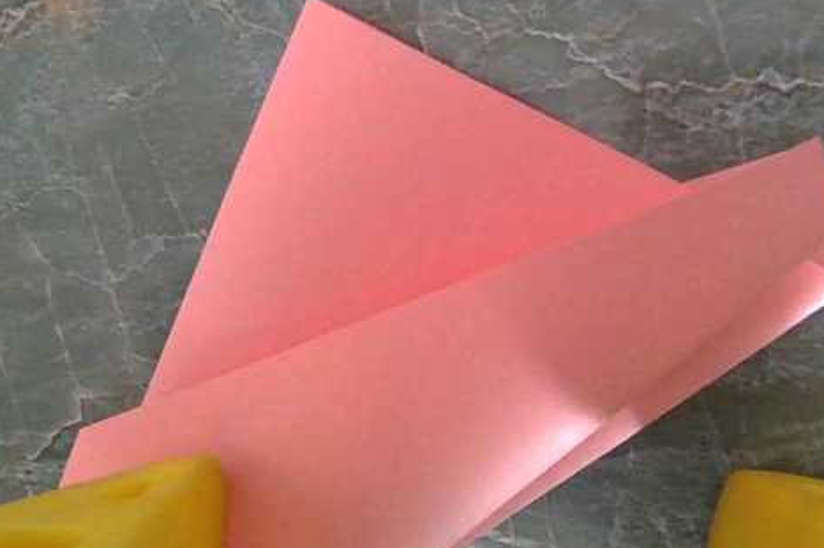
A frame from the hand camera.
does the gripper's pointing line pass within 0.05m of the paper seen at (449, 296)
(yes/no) Yes.
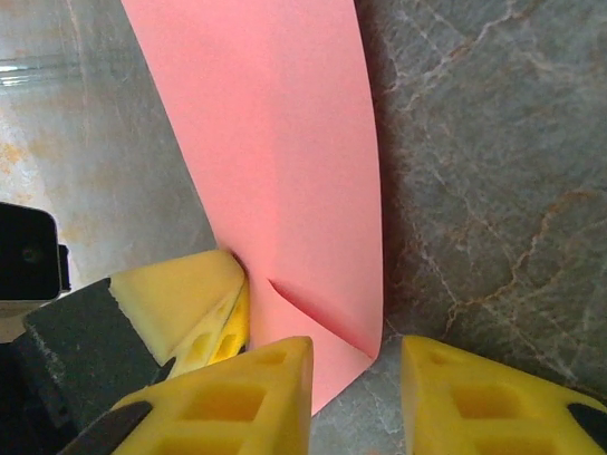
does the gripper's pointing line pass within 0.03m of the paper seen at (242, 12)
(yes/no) No.
